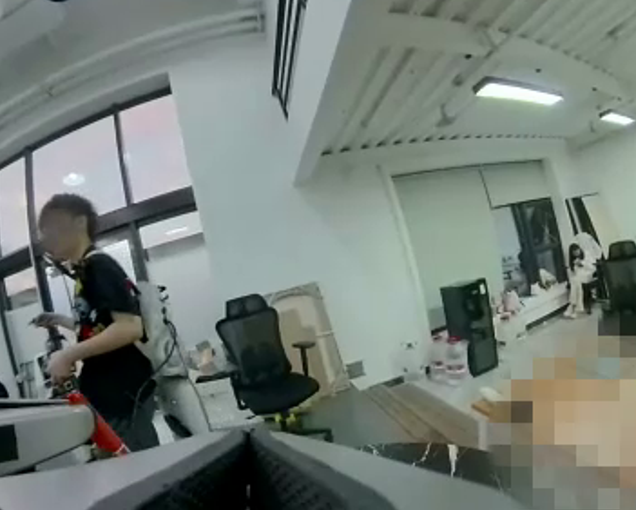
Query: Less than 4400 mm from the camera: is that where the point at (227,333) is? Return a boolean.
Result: True
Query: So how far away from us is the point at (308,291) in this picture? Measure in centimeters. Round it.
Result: Estimated at 314 cm.
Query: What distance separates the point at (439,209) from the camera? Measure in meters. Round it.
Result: That's 4.08 m.
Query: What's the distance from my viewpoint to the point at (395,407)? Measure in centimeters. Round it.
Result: 247 cm from the camera.
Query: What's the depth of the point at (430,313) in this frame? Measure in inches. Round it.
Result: Around 147 in.
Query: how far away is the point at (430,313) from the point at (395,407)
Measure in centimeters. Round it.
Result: I'd say 162 cm.
